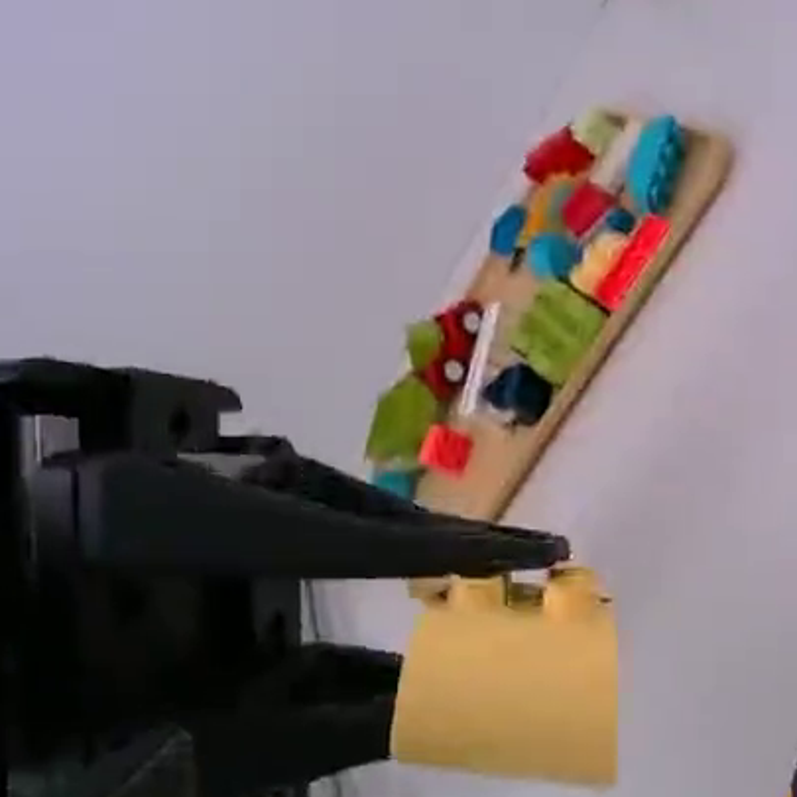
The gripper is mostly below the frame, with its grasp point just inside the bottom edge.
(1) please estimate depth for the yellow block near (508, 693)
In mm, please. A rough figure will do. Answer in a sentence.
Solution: The estimated depth of the yellow block near (508, 693) from the camera is 112 mm.
